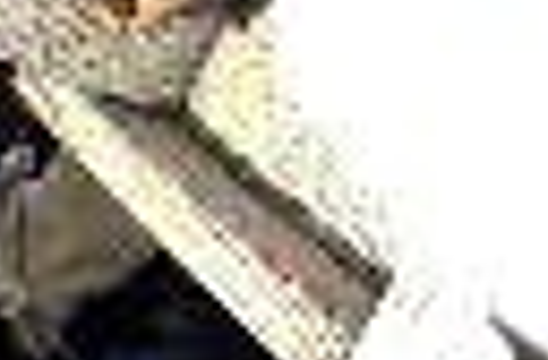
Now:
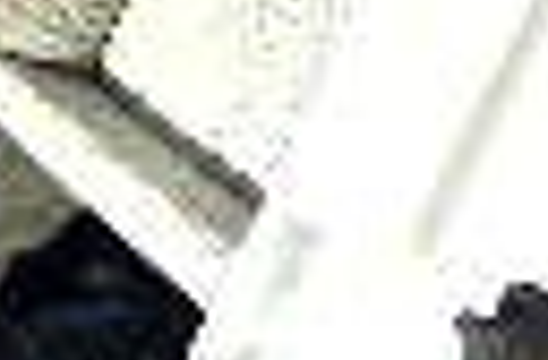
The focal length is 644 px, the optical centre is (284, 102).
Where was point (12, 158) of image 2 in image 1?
[90, 195]
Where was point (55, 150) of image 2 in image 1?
[135, 189]
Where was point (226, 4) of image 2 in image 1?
[313, 53]
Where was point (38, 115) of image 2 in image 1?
[119, 154]
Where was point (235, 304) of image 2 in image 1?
out of view
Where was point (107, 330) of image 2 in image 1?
out of view
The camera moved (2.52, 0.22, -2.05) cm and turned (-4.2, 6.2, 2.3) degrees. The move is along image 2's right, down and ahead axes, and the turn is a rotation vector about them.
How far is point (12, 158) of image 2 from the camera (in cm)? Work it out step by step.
Same point in image 1: (90, 195)
Lens distortion: too large to triangulate
Estimated depth ≈ 117.5 cm
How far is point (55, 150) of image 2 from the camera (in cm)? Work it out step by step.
Same point in image 1: (135, 189)
Lens distortion: too large to triangulate
Estimated depth ≈ 81.3 cm
